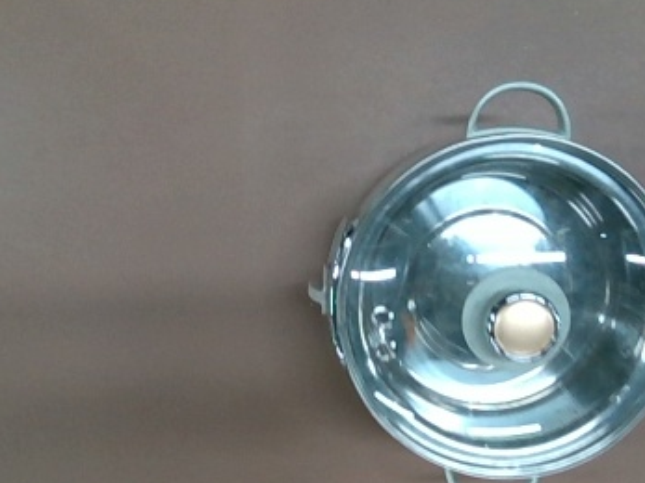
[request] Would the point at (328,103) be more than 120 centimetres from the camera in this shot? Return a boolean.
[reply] false
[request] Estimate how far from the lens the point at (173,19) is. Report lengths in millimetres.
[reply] 623
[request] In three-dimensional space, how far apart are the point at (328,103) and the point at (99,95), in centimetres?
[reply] 19.5
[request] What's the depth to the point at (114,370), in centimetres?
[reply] 65.0
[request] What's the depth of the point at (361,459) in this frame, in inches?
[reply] 25.1
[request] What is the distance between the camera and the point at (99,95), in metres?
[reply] 0.633
